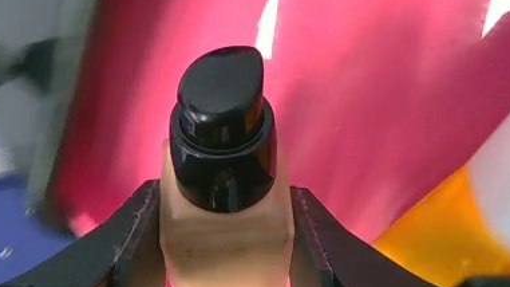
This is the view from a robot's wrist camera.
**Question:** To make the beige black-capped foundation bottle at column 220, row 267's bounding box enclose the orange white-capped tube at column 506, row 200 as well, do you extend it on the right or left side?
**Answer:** right

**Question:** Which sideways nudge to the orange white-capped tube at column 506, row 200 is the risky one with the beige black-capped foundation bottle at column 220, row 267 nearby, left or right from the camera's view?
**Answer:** left

